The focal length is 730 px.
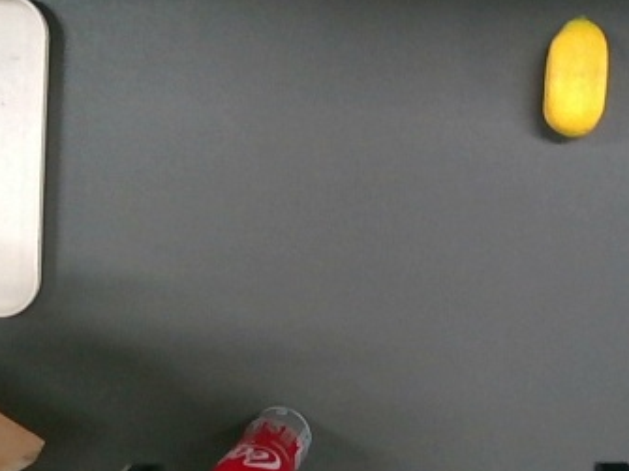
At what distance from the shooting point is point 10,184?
0.65 m

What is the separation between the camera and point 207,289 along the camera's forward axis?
24.80 inches

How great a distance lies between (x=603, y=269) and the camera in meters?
0.57

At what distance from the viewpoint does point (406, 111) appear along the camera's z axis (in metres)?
0.58

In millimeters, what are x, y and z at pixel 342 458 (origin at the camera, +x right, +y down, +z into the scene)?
(25, 191, 623)

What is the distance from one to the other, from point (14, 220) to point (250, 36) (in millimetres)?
256

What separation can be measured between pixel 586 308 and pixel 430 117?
203 millimetres

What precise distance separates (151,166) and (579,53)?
35.7 cm

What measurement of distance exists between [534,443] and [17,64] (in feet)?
1.76

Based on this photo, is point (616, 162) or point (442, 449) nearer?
point (616, 162)

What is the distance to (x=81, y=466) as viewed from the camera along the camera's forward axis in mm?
666

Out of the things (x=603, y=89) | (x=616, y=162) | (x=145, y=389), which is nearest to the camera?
(x=603, y=89)

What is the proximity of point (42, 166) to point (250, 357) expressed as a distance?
23.8 centimetres

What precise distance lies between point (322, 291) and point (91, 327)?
7.98 inches

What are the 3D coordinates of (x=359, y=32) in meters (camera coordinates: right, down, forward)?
(0.037, -0.164, 0.585)

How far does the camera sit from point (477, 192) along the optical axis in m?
0.58

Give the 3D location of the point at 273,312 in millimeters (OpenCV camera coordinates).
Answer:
(-33, 65, 621)

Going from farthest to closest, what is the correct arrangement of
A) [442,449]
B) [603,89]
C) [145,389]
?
[145,389], [442,449], [603,89]

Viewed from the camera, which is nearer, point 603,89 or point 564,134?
point 603,89

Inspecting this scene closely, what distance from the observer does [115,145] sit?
63.1 cm

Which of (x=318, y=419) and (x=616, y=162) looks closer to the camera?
(x=616, y=162)

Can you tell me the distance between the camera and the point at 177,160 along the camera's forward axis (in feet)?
2.04

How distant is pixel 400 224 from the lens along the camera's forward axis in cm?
59.4
